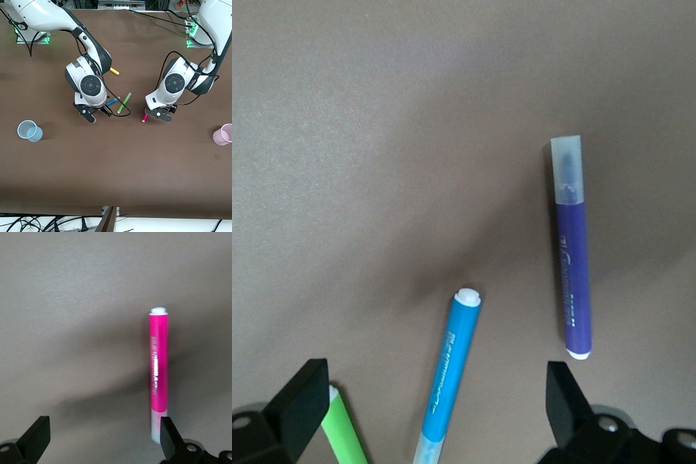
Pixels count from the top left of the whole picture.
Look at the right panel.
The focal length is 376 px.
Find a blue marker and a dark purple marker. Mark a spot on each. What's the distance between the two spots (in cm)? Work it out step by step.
Blue marker: pixel (450, 377), depth ≈ 22.2 cm
Dark purple marker: pixel (571, 256), depth ≈ 20.8 cm
Gap in the image plane ≈ 10.0 cm
Depth gap = 22.2 - 20.8 = 1.4 cm
Distance = √(gap in the image plane² + depth gap²) = √(10.0² + 1.4²) = 10.1 cm
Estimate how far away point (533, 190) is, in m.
0.21
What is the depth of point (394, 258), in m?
0.21
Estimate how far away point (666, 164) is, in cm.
21.3
